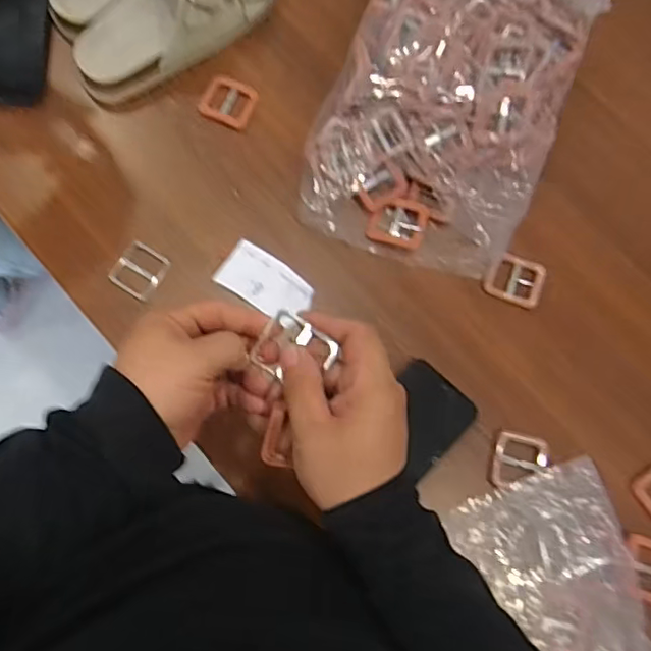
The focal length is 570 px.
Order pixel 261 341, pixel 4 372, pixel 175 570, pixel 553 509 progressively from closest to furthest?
1. pixel 175 570
2. pixel 261 341
3. pixel 553 509
4. pixel 4 372

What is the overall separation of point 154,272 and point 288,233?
0.448 ft

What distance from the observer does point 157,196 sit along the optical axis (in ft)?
1.806

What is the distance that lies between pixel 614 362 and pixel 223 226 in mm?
392

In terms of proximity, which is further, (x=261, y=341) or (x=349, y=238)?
(x=349, y=238)

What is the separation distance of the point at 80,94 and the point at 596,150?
519mm

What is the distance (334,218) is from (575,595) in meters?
0.395

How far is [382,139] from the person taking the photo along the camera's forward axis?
1.867 ft

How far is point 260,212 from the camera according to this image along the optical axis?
56.2 centimetres

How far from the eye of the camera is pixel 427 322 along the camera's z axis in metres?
0.558

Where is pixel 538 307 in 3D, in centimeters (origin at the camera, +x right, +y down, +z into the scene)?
(19.2, -1.5, 58.5)

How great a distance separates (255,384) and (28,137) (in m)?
0.381

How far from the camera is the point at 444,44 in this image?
0.545 m

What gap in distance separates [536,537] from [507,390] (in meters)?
0.130

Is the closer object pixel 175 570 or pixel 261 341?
pixel 175 570

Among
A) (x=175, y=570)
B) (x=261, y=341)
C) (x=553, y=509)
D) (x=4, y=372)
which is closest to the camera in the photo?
(x=175, y=570)

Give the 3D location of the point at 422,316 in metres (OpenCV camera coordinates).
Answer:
(0.084, -0.006, 0.558)

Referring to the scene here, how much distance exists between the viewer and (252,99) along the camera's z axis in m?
0.576

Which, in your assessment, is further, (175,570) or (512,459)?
(512,459)

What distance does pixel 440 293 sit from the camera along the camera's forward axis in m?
0.565

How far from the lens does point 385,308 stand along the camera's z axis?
0.556 m

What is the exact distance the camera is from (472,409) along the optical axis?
1.799 ft

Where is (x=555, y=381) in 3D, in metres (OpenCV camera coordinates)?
(0.208, 0.055, 0.583)
